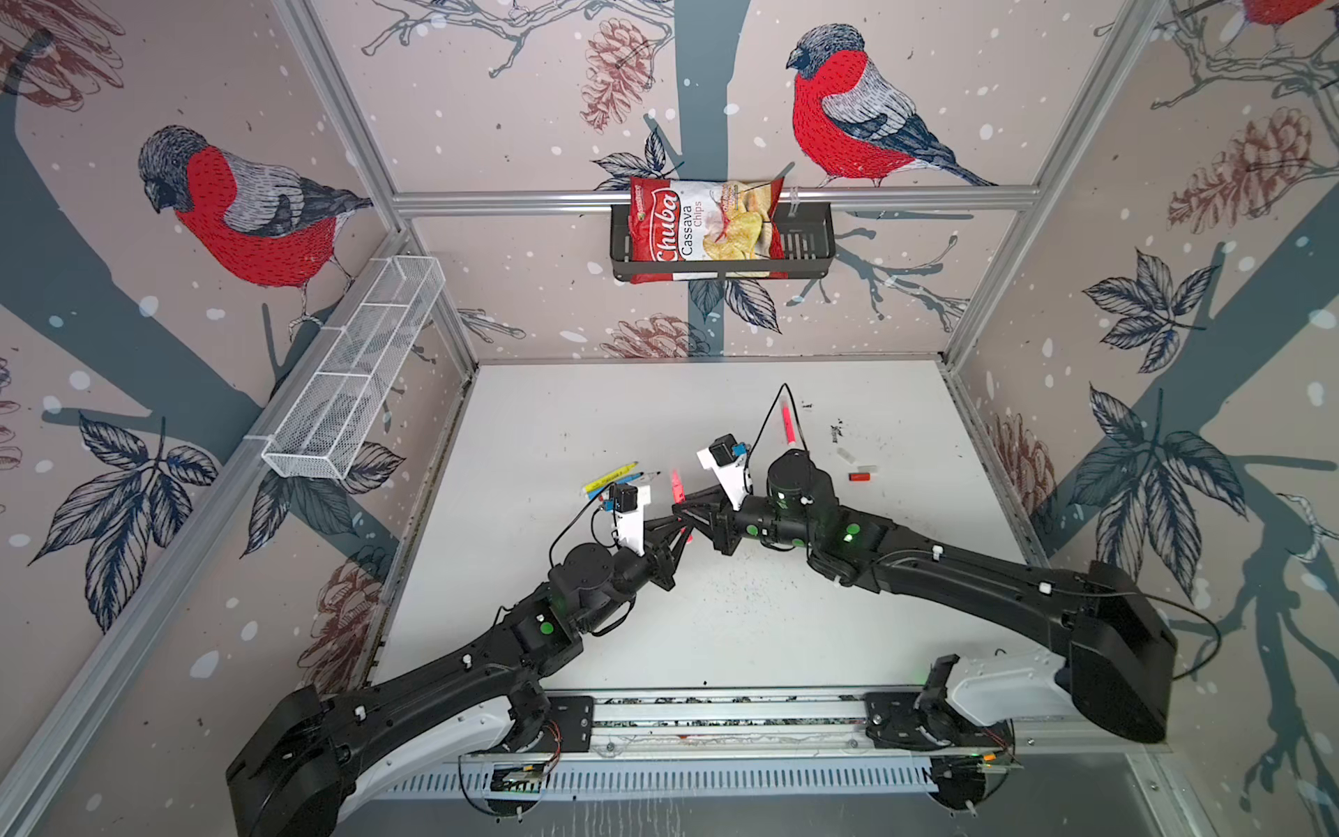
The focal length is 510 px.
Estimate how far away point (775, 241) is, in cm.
90.3
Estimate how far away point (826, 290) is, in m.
1.14
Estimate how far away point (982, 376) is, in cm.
116.2
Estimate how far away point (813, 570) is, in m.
0.59
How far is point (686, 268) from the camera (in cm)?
92.7
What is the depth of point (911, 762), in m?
0.72
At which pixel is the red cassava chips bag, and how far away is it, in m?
(669, 219), 0.891 m
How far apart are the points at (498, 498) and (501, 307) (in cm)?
44.4
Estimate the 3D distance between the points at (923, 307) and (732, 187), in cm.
58.0
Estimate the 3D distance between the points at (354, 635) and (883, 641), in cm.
88.6
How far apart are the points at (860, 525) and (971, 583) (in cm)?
12.7
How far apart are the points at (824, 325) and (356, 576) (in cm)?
107.3
